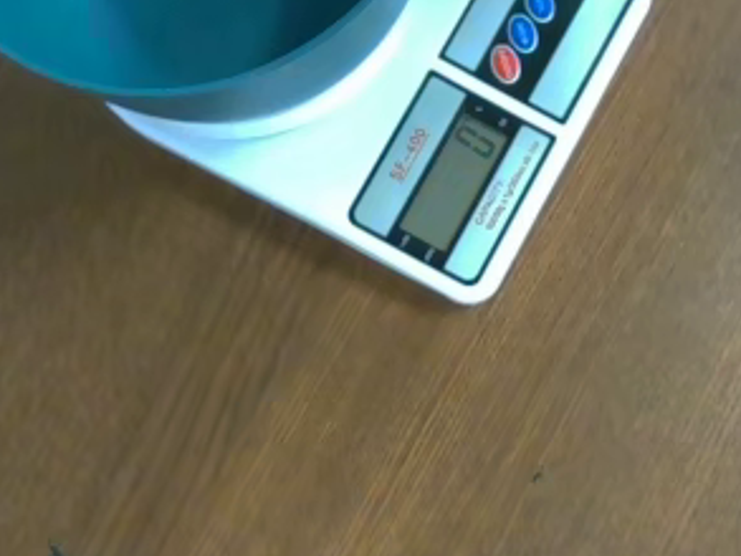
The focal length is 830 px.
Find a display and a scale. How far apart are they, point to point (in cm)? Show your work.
Display: pixel (469, 155), depth ≈ 31.7 cm
Scale: pixel (413, 163), depth ≈ 31.5 cm
Offset in the image plane ≈ 2.2 cm
Depth offset = 31.7 - 31.5 = 0.2 cm
Distance = √(offset in the image plane² + depth offset²) = √(2.2² + 0.2²) = 2.2 cm
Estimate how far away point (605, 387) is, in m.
0.318
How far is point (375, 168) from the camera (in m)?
0.314
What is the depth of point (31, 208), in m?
0.342
